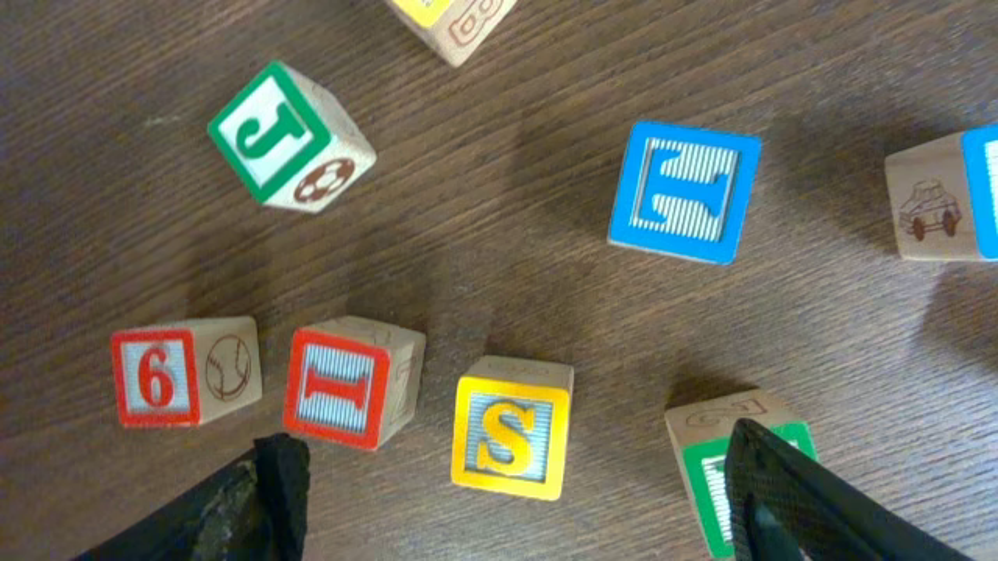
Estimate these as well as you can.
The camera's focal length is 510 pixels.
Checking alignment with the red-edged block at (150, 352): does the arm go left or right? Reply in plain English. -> For alignment with the red-edged block at (150, 352), the direction of travel is left.
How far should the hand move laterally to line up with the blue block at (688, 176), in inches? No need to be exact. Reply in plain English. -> I need to move sideways to line up with the blue block at (688, 176), and the move is 2 in right.
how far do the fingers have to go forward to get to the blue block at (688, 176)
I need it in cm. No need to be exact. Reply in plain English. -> For the fingertips to be even with the blue block at (688, 176), the arm must advance 5 cm.
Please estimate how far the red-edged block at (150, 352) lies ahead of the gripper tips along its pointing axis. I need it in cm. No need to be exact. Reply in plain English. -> The along-axis distance from the fingertips to the red-edged block at (150, 352) works out to 6 cm.
